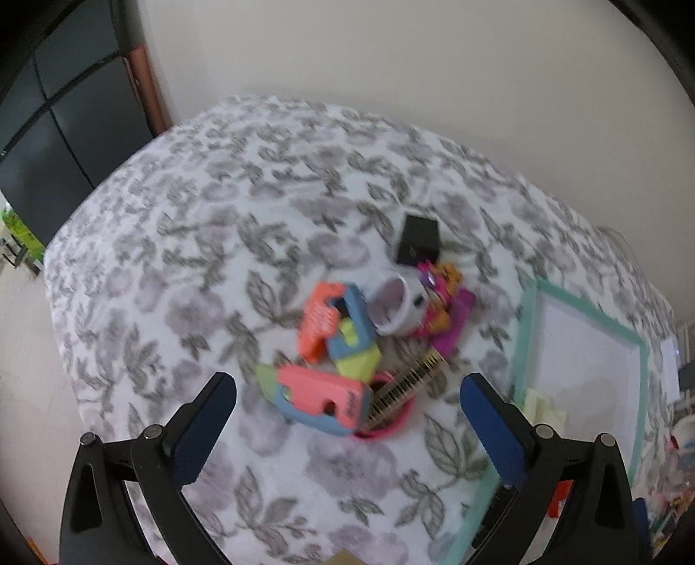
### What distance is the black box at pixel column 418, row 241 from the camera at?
24.7 centimeters

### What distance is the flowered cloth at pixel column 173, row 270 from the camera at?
27.0 centimeters

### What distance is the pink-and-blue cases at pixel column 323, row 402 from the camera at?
17.0 centimeters

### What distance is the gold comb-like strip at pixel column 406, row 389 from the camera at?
18.0 centimeters

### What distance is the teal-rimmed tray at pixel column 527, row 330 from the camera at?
20.6 centimeters

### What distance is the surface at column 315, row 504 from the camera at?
16.5 centimeters

